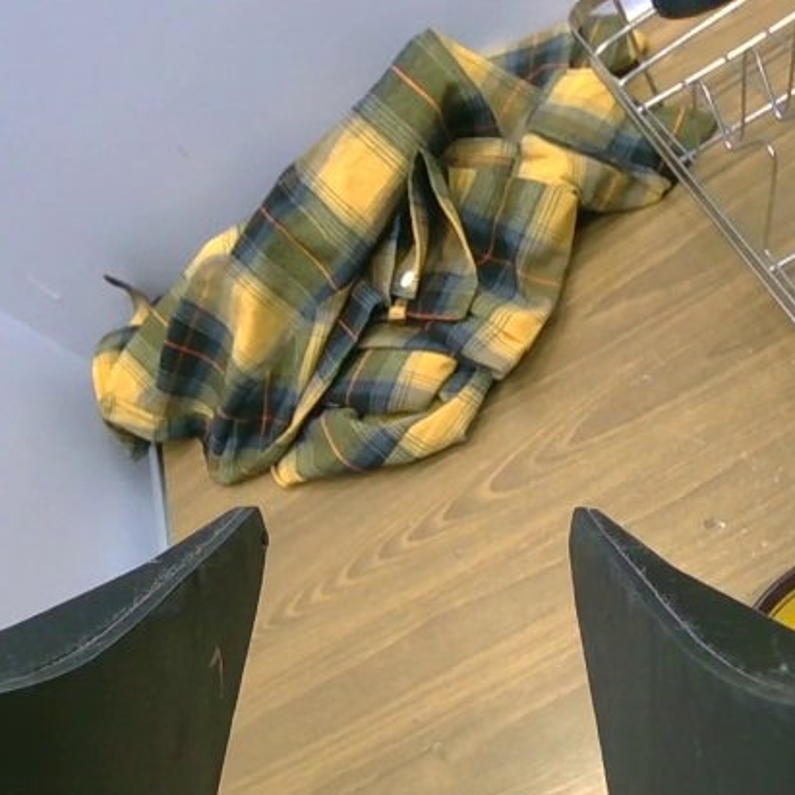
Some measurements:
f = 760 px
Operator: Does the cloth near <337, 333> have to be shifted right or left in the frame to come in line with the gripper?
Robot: Right.
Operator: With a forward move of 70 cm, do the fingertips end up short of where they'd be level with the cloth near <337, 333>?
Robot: No.
